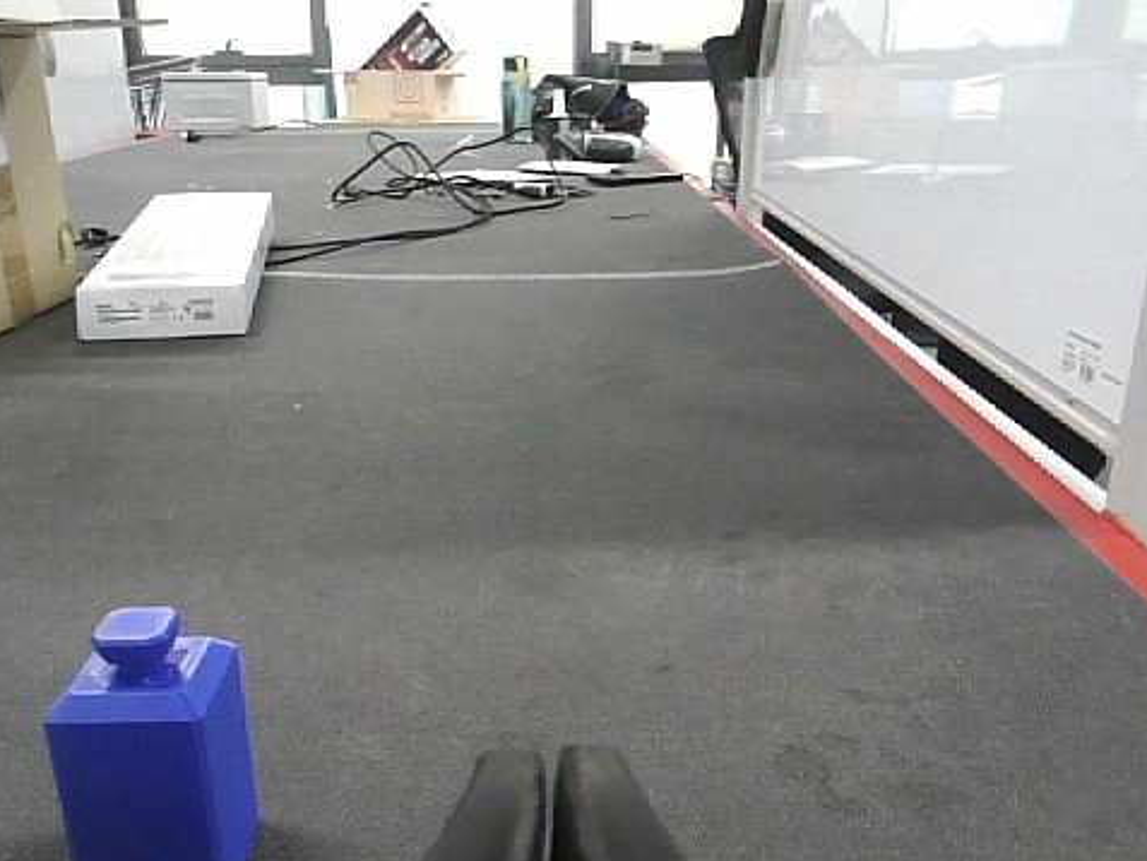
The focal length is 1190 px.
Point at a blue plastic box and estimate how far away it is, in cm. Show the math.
Location: (150, 739)
Edges: (56, 772), (252, 748)
Span in pixels = √((252 − 56)² + (772 − 748)²) = 197 px
Real span ≈ 6.0 cm
Distance = focal length × real span ÷ span in pixels = 1190 × 6.0 ÷ 197 = 36.2 cm
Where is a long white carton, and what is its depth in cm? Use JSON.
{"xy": [181, 275], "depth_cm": 105.6}
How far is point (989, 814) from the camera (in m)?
0.409
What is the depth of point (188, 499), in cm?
68.5
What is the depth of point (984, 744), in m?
0.447
